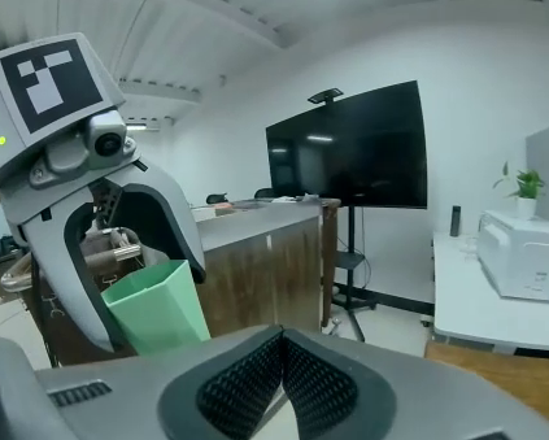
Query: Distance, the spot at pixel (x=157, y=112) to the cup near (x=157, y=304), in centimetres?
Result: 427
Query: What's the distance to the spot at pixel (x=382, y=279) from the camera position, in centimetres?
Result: 155
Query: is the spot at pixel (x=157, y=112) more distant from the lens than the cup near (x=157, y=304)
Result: Yes
